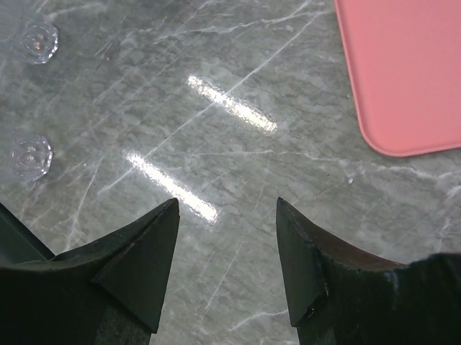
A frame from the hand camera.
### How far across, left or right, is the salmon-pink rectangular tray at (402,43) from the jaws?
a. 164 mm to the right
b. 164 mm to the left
a

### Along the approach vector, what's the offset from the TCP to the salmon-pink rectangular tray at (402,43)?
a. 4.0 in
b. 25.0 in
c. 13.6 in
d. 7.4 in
d

